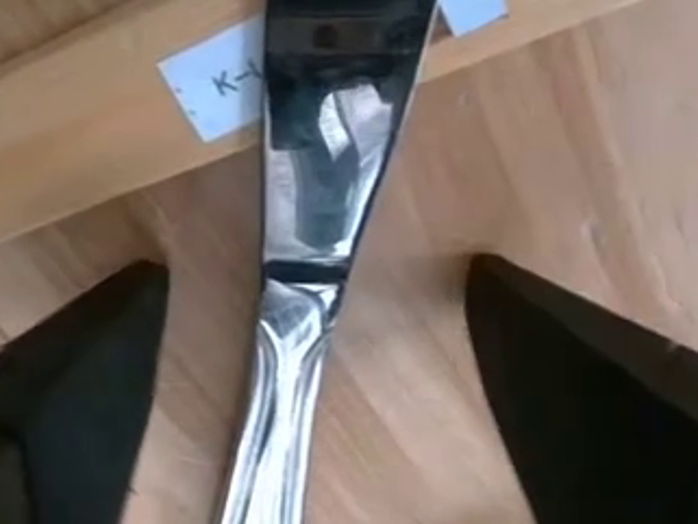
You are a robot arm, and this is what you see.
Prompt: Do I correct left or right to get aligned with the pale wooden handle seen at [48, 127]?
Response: left

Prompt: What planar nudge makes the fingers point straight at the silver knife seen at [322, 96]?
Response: left 0.1 inches, up 1.4 inches

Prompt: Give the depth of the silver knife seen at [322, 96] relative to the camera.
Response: roughly 3.1 inches

